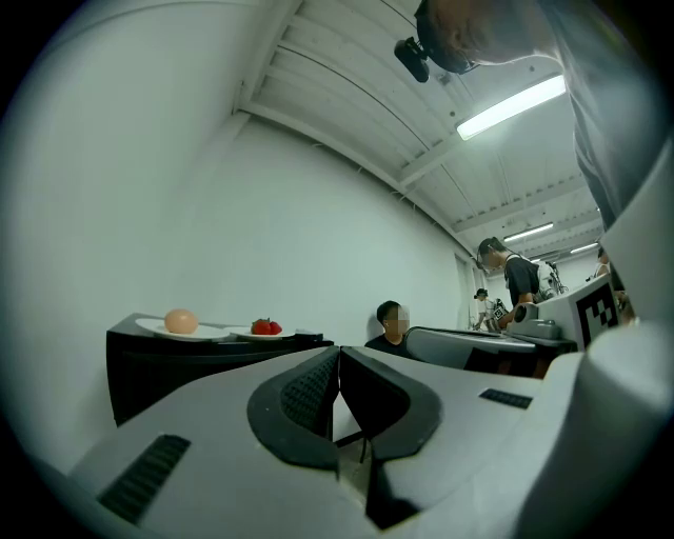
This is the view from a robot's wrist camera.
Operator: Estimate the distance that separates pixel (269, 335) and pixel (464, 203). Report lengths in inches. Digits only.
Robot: 120
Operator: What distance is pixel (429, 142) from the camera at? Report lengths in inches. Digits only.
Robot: 52
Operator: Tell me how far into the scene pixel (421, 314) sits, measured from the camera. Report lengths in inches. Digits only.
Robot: 67
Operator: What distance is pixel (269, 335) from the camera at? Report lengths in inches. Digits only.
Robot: 11
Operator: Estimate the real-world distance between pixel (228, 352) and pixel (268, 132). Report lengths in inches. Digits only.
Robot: 67
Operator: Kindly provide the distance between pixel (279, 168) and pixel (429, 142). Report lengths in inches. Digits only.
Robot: 62
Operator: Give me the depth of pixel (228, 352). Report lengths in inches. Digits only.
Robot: 8
